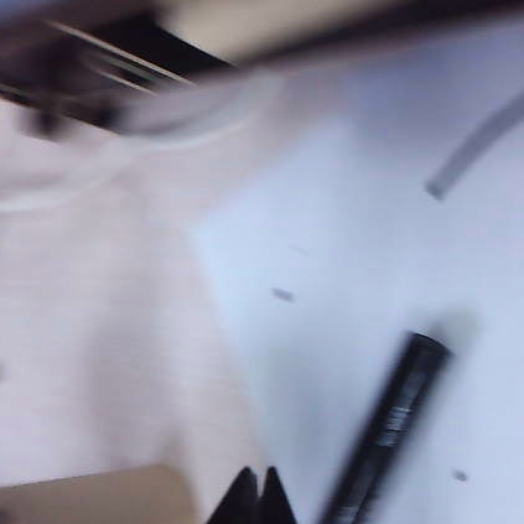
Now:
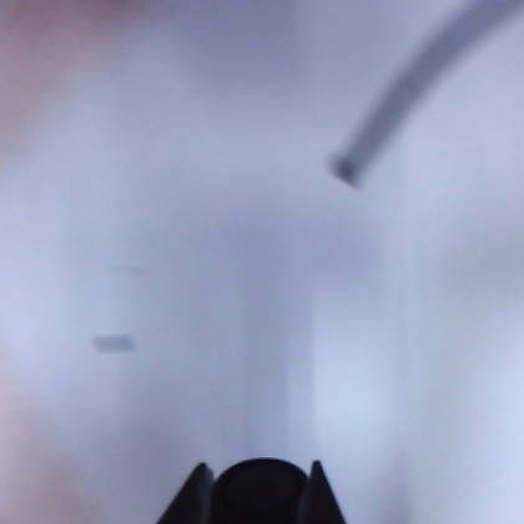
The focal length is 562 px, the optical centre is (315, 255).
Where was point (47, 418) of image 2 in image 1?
[230, 342]
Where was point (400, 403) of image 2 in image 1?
[443, 324]
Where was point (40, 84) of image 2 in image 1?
[256, 144]
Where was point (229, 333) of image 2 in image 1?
[345, 284]
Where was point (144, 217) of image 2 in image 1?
[303, 216]
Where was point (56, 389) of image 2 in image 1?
[238, 323]
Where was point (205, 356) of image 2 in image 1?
[329, 298]
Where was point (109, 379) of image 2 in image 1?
[271, 315]
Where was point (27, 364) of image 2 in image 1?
[223, 308]
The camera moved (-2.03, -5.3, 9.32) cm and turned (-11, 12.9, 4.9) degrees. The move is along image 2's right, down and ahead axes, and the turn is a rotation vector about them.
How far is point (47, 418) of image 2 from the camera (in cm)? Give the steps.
Same point in image 1: (230, 342)
Lens distortion: small
Without the rotation = (230, 342) rotated by (11, -12.9, -4.9) degrees = (99, 248)
Parallax in y = 248 - 418 = -170 px
Pixels from centre = 248 - 255 = -7 px
Depth = (focal length × move down - pixels from centre × move ahead) / parallax = (562 × (-5.3) - (-7) × 9.32) / (-170) = (-2978.6 - (-65.24)) / (-170) = -2913.36 / (-170) = 17.1 cm
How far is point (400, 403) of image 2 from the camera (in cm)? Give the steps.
Same point in image 1: (443, 324)
Lens distortion: small
Without the rotation = (443, 324) rotated by (11, -12.9, -4.9) degrees = (315, 209)
Parallax in y = 209 - 403 = -194 px
Pixels from centre = 209 - 255 = -46 px
Depth = (focal length × move down - pixels from centre × move ahead) / parallax = (562 × (-5.3) - (-46) × 9.32) / (-194) = (-2978.6 - (-428.72)) / (-194) = -2549.88 / (-194) = 13.1 cm
